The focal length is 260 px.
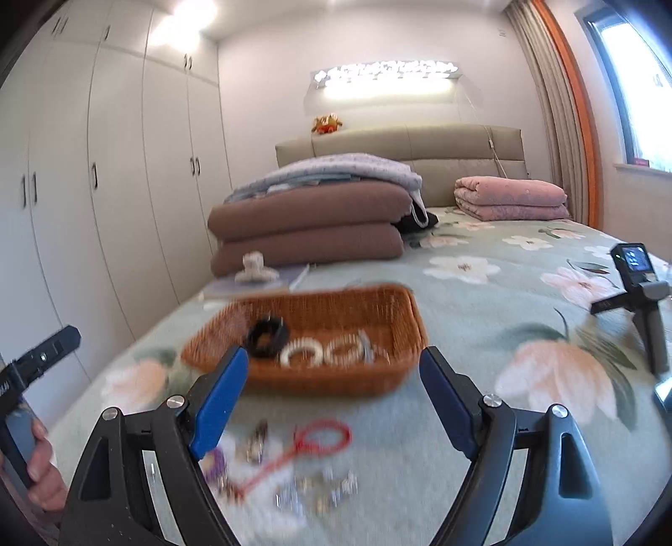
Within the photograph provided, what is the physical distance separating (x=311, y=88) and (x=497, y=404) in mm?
2237

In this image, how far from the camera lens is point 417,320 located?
27.8 centimetres

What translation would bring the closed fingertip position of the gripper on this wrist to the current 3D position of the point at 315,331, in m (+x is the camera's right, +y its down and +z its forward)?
(-0.031, 0.044, 0.265)

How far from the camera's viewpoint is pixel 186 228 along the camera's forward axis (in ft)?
4.83

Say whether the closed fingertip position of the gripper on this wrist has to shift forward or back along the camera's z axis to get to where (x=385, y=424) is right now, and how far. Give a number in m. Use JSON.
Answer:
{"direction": "forward", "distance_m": 0.096}

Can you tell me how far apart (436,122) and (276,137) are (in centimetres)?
127.1

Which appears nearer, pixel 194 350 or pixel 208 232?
pixel 194 350

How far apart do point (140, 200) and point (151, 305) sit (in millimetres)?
580

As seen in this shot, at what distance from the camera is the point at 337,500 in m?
0.15

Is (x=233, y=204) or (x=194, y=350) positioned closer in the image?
(x=194, y=350)

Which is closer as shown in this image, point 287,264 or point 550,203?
point 287,264

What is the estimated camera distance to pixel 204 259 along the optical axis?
1.65 meters

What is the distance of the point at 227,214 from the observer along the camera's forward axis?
74.1 cm

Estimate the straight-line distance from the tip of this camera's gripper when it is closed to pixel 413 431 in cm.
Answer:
15.5

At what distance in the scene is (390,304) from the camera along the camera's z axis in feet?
1.23

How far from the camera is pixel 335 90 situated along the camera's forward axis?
5.352ft

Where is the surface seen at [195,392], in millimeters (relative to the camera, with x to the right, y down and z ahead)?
(-50, 40, 76)

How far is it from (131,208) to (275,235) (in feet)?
3.15

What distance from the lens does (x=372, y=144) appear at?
1.60 m

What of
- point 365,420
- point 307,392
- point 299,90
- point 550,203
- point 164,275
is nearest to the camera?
point 365,420

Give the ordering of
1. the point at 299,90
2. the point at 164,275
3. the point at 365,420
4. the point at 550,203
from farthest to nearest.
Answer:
the point at 299,90
the point at 164,275
the point at 550,203
the point at 365,420

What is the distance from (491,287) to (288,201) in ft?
1.90

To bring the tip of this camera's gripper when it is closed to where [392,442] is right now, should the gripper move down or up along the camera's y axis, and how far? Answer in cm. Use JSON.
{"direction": "down", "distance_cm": 11.6}

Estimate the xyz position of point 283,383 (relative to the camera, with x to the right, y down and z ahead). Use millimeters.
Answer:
(-54, 110, 254)

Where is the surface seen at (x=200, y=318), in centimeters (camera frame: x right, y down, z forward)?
(-30.0, 8.8, 51.8)

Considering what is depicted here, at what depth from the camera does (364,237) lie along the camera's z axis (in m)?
0.72

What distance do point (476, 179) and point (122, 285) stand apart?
6.164 feet
